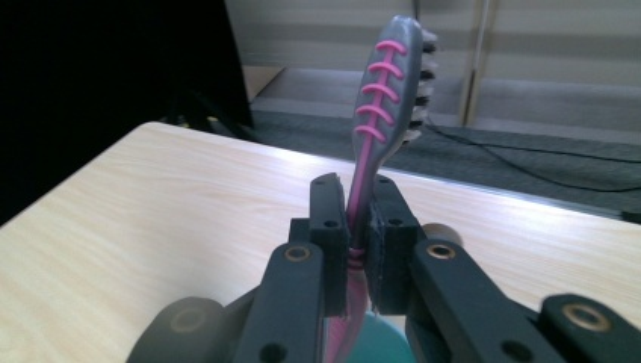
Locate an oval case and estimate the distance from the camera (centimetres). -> Not in view
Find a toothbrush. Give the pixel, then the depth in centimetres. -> (389, 91), 8.1 cm
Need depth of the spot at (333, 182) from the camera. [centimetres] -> 10.8
